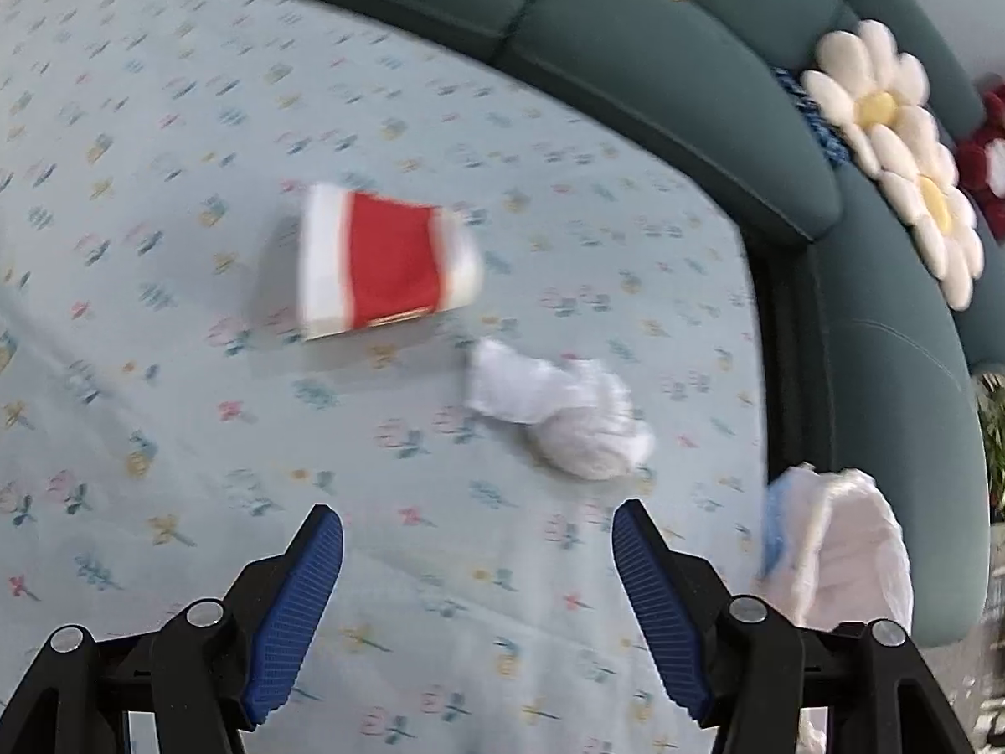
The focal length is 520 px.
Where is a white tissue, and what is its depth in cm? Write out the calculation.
Location: (577, 413)
Endpoints: (476, 345), (645, 459)
Size in the image = sqrt((645 - 476)**2 + (459 - 345)**2) = 204 px
Actual size ~ 10.9 cm
Distance = focal length * actual size / size in the image = 520 * 10.9 / 204 = 27.8 cm
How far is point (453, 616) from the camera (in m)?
0.222
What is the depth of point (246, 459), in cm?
21.1
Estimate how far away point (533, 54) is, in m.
0.656
